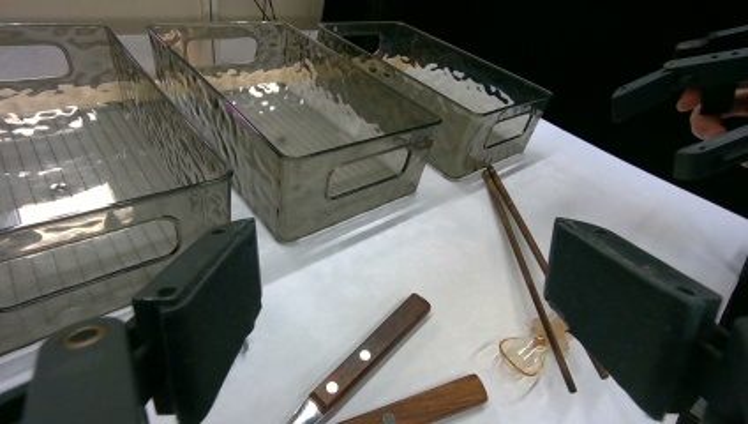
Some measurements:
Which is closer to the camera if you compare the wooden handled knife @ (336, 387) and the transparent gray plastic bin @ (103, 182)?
The wooden handled knife is closer to the camera.
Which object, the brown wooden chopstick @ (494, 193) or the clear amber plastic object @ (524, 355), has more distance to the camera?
Looks like the brown wooden chopstick.
